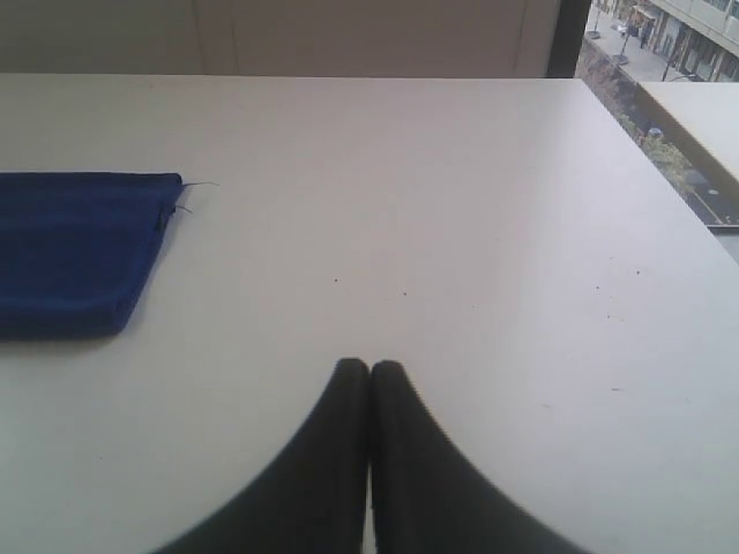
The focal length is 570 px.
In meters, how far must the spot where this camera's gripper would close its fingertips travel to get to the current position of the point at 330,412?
0.029

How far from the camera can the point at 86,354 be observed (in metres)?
0.330

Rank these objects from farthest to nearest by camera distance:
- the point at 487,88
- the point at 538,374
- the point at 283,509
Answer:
the point at 487,88
the point at 538,374
the point at 283,509

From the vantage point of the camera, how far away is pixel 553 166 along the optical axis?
0.519 meters

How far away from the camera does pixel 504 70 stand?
1.070 meters

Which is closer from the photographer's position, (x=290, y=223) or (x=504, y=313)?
(x=504, y=313)

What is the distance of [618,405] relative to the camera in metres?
0.308

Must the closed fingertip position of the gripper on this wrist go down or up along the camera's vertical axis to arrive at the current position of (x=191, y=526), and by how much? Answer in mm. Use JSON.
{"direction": "down", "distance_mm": 88}

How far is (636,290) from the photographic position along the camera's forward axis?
384mm

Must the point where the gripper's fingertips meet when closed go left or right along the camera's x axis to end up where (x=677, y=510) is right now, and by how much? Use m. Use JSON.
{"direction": "right", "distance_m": 0.141}

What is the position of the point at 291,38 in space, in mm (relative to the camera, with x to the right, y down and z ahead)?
(-134, -376, 1002)

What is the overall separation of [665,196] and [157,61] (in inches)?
34.16

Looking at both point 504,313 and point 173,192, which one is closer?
point 504,313

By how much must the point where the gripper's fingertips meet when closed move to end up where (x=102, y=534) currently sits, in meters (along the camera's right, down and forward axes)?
(-0.114, 0.090, 0.128)

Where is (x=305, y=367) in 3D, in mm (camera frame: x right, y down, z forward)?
(-36, 65, 325)

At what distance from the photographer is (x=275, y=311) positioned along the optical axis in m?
0.361

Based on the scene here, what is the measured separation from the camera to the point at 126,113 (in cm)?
59.5

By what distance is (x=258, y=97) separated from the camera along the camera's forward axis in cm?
63.6

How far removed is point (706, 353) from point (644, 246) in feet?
0.353

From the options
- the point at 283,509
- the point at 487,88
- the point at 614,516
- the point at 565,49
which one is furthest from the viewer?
the point at 565,49

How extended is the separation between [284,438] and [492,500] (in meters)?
0.234

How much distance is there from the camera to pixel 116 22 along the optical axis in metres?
0.964

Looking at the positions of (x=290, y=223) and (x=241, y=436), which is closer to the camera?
(x=241, y=436)

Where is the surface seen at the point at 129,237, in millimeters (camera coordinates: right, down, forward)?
(-168, -11, 404)

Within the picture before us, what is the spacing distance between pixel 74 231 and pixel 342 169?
220mm

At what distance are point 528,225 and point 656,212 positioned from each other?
0.358ft

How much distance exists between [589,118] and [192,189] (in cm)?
41.2
